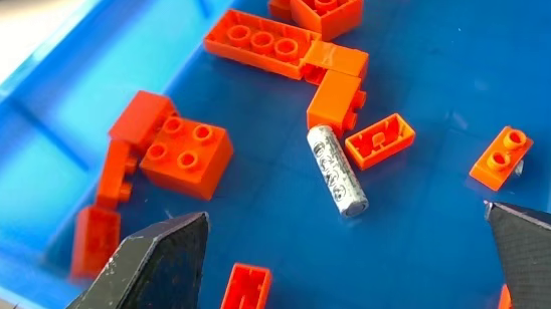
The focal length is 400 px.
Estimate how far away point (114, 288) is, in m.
0.063
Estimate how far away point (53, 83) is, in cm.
16.0
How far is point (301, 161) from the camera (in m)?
0.194
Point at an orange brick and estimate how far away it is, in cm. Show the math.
Pixel: (187, 158)
Opposite edges: (155, 139), (223, 173)
Span in pixels = sqrt((223 - 155)^2 + (173 - 139)^2) = 76 px
Real span: about 3.4 cm
Depth = focal length * real span / span in pixels = 400 * 3.4 / 76 = 17.9 cm
